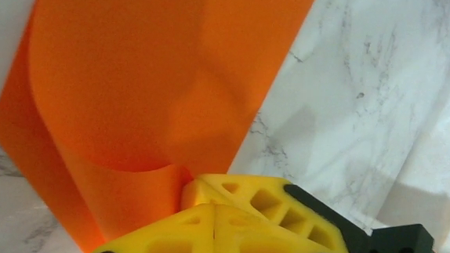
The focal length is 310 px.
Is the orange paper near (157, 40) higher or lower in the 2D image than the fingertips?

In the 2D image, the orange paper near (157, 40) appears higher than the fingertips.

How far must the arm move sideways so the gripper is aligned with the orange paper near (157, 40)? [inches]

Just about 0.7 inches to the left.

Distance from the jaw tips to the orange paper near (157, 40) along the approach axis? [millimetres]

Approx. 24 millimetres.

